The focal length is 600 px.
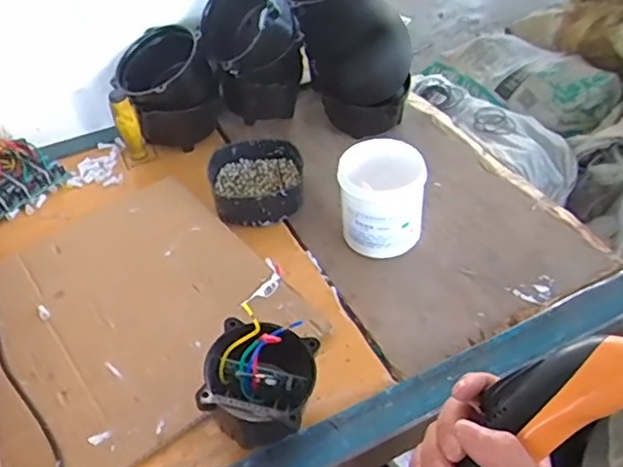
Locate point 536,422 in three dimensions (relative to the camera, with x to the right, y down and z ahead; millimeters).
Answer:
(133, 112, 356)

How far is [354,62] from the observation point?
33.80 inches

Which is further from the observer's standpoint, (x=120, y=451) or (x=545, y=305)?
(x=545, y=305)

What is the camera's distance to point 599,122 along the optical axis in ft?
7.684

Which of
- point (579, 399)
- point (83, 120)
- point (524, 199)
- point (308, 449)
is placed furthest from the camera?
point (83, 120)

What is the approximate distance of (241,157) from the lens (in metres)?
0.821

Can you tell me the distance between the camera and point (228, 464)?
54.4cm

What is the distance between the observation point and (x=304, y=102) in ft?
3.179

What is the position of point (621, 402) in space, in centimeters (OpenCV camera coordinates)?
(17.6, 9.6, 34.2)

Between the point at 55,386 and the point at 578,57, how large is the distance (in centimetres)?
266.5

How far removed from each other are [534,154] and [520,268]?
1.130 metres

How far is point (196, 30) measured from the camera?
84.7 cm

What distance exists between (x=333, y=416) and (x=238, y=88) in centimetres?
52.0

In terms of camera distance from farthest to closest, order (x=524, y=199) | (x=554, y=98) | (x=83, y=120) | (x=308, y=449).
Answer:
(x=554, y=98)
(x=83, y=120)
(x=524, y=199)
(x=308, y=449)

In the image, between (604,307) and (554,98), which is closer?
(604,307)

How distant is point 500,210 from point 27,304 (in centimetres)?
58.6

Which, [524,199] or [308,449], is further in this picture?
[524,199]

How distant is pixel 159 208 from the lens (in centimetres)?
77.6

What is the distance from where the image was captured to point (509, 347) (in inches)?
24.14

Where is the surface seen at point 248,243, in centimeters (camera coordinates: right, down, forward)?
(-7.6, 1.2, 72.2)

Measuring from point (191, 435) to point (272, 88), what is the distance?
0.519 meters

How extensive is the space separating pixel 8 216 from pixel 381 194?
50.8 cm

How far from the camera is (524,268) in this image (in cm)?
69.7
